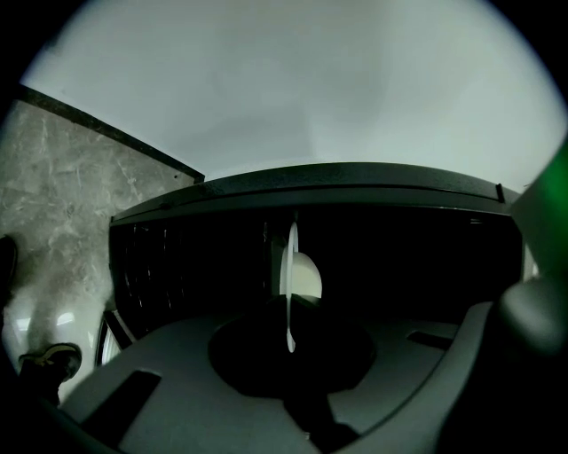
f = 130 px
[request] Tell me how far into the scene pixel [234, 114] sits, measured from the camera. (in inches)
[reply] Roughly 12.5 inches
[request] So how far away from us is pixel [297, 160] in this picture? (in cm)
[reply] Roughly 55.9 centimeters
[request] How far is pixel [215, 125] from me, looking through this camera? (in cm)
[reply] Roughly 34.4 centimeters
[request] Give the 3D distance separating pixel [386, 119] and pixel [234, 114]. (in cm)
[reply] Roughly 49.1 centimeters
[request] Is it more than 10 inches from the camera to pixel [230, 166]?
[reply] Yes
